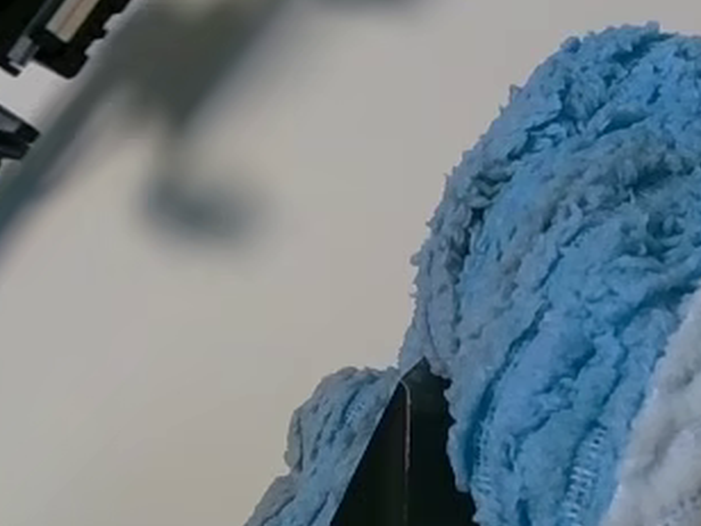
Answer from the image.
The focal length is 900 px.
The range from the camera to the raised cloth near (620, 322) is 8.5 cm.
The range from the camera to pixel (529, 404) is 8.6 cm.
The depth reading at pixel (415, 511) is 8.7 cm.
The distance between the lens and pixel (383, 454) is 9.7 cm.
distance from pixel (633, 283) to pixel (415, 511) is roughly 3.1 cm
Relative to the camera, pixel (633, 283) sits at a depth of 8.5 cm.
